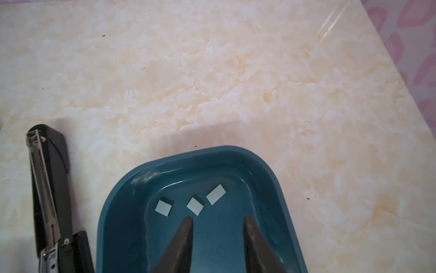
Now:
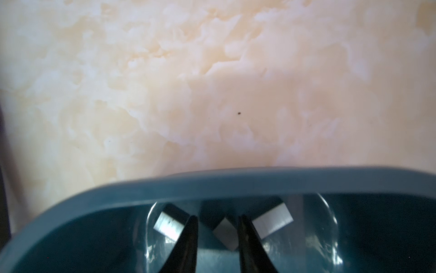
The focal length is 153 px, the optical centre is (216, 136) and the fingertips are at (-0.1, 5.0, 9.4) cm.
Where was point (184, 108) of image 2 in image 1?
[169, 148]
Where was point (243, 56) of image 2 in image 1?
[194, 121]
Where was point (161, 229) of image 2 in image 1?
[159, 210]
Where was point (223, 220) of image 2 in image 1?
[192, 198]
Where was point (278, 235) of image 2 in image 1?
[220, 202]
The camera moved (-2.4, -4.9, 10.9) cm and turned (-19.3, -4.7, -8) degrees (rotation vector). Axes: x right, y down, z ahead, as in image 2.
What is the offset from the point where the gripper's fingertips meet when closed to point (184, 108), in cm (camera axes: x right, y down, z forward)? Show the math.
Match in image 1: (169, 148)
Lens distortion: small, but non-square pixels can throw off triangulation
Estimated depth ≈ 10.7 cm
Right of the camera ≈ -2.2 cm
Down from the camera ≈ -1.8 cm
From the fingertips = (right, down, depth) − fingertips = (-2.2, -1.8, 10.7) − (-0.1, 5.0, 9.4) = (-2.1, -6.8, 1.3) cm
Between the fingers? no
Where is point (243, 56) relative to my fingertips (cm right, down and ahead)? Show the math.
Match in image 1: (194, 121)
Lens distortion: small
Without the rotation = (194, 121) rotated by (19.3, 4.7, 8) degrees = (212, 63)
Disparity in x = 212 − 243 = -31 px
Pixels from centre = 212 − 216 = -4 px
Depth = (focal length × move right − pixels from centre × move ahead) / disparity = (153 × (-2.4) − (-4) × 10.9) / (-31) = (-367.2 − (-43.6)) / (-31) = -323.6 / (-31) = 10.4 cm
Right of the camera ≈ 1.8 cm
Down from the camera ≈ -5.1 cm
From the fingertips = (right, down, depth) − fingertips = (1.8, -5.1, 10.4) − (-0.1, 5.0, 9.4) = (1.9, -10.1, 1.0) cm
Between the fingers? no
